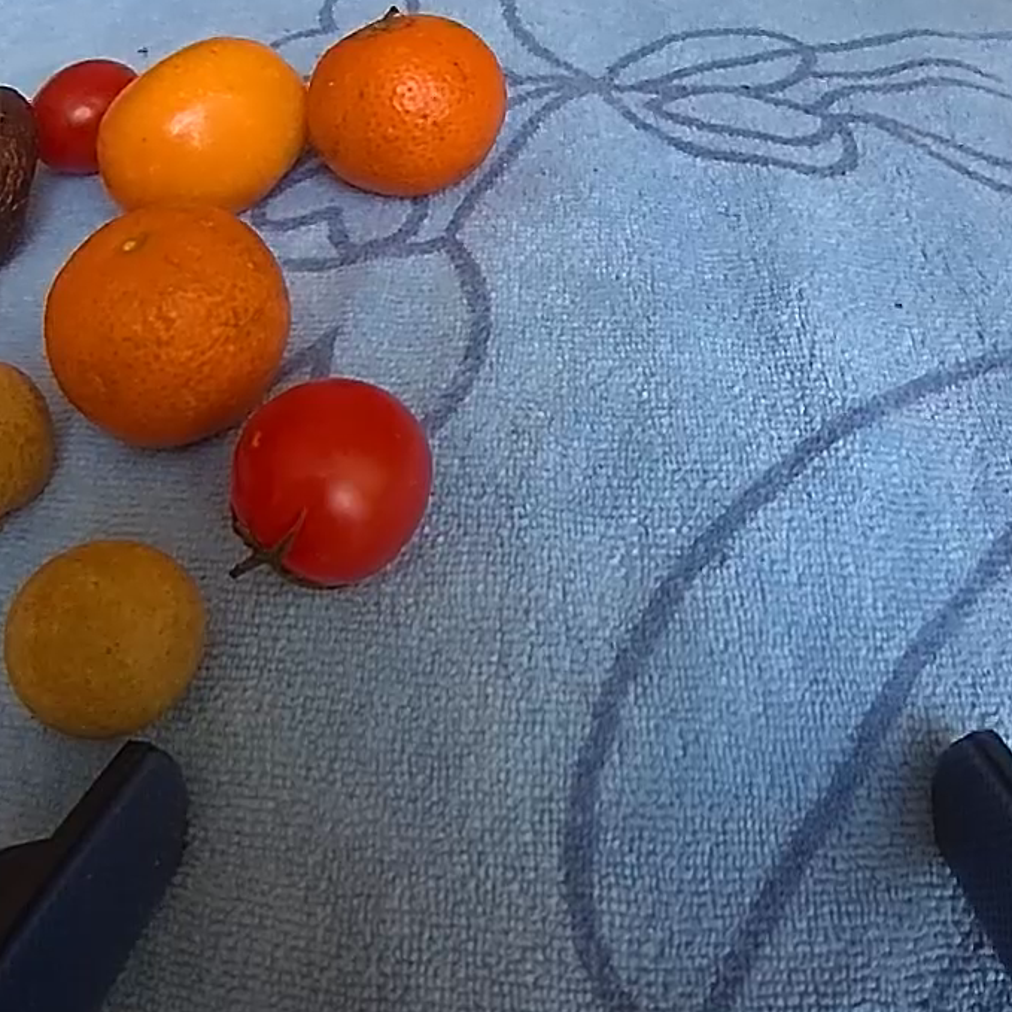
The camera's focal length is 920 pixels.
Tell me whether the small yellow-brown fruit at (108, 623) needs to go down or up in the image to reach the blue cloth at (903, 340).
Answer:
up
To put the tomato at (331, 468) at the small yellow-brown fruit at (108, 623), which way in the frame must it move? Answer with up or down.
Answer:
down
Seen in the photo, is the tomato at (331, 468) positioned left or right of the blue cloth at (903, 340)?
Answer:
left
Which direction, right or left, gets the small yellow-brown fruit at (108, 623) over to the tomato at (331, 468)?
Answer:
right
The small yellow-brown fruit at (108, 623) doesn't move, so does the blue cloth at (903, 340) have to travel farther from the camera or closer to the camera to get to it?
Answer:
closer
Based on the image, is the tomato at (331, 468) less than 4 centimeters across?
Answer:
Yes.
